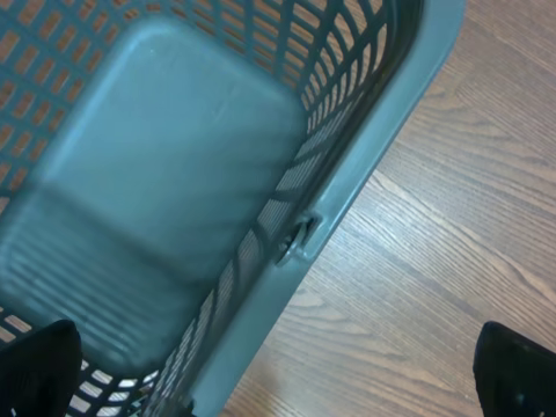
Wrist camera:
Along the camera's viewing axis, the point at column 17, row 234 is 40.9 centimeters out.
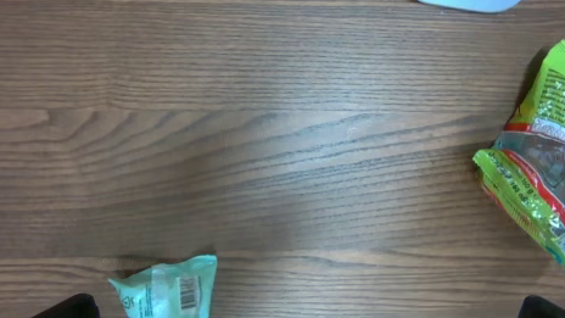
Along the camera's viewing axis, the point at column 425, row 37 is 34.7 centimeters out.
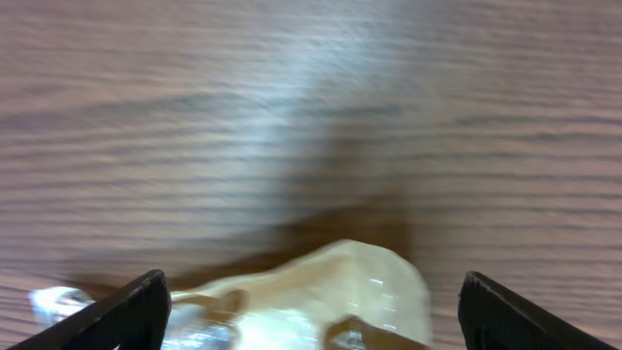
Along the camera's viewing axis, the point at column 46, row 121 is 19.5 centimeters out.
